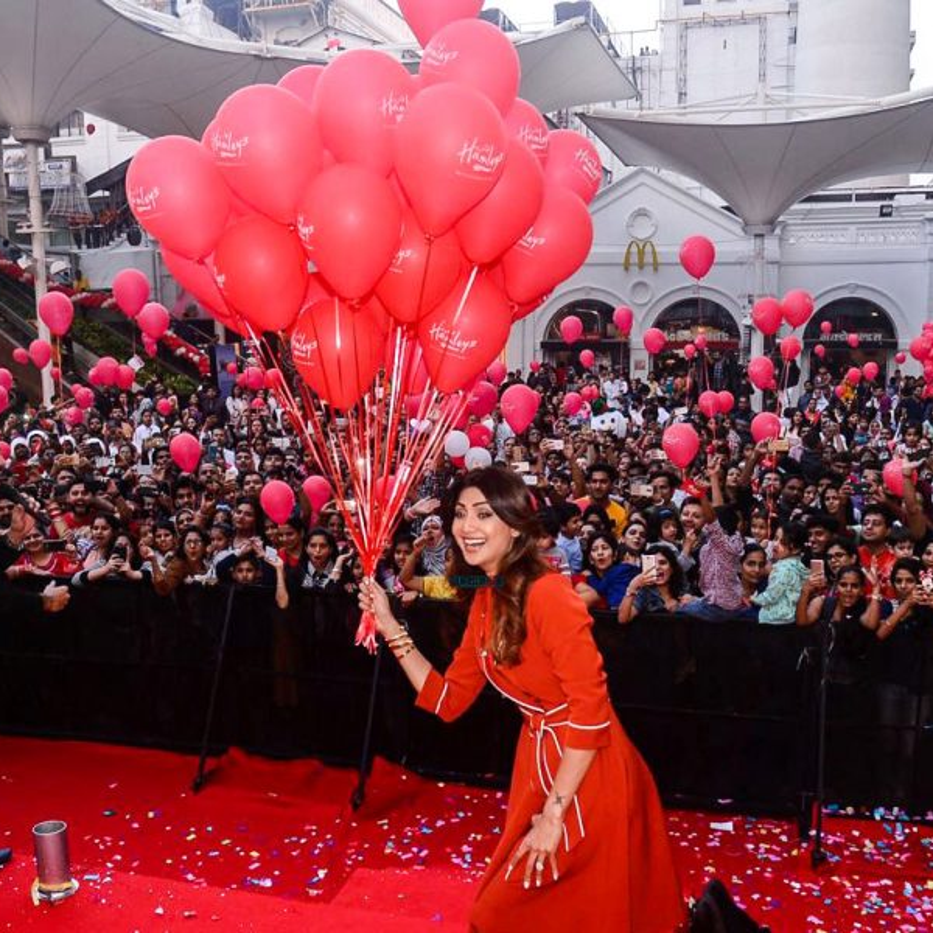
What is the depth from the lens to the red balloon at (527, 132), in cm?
483.8
